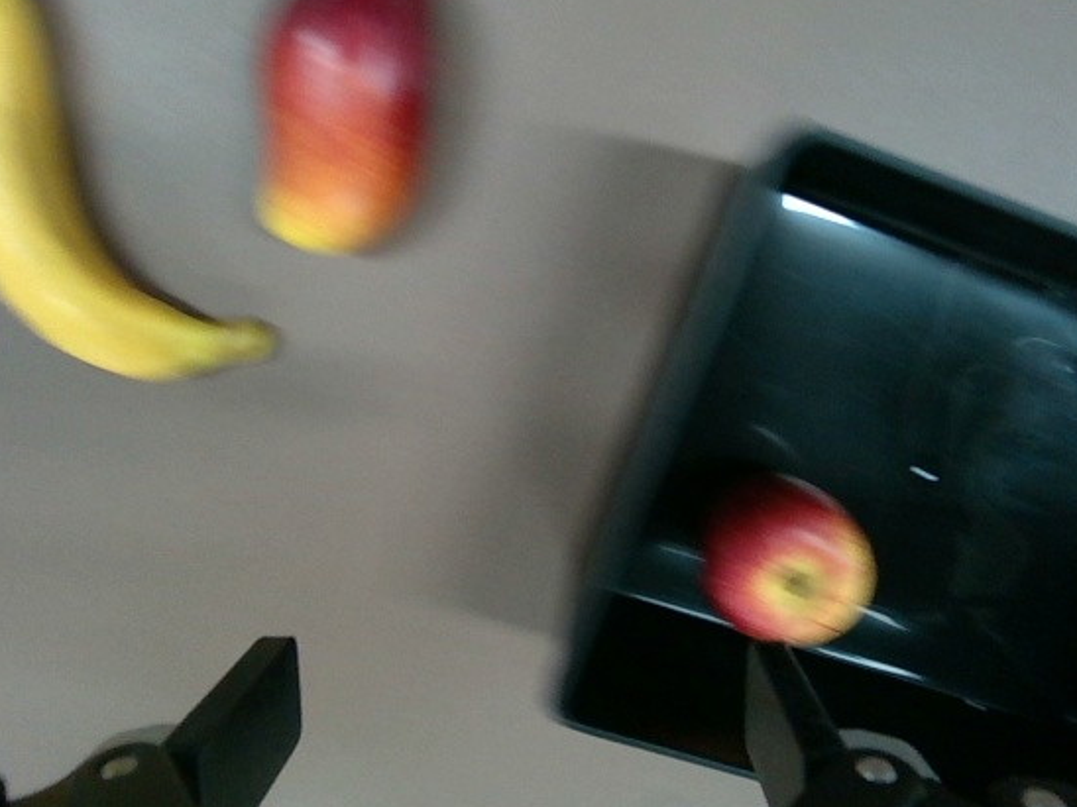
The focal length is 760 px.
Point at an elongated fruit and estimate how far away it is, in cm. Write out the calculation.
Pixel: (344, 120)
Edge pixels: (262, 95), (429, 95)
Size in pixels = 429 − 262 = 167 px
True size ≈ 6.2 cm
Depth = focal length × true size ÷ size in pixels = 760 × 6.2 ÷ 167 = 28.2 cm
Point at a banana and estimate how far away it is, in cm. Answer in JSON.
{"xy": [36, 209], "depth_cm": 31.5}
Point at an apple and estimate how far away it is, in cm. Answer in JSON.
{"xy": [787, 556], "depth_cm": 32.6}
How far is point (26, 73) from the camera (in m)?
0.309
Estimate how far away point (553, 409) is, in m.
0.371
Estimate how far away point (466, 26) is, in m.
0.321
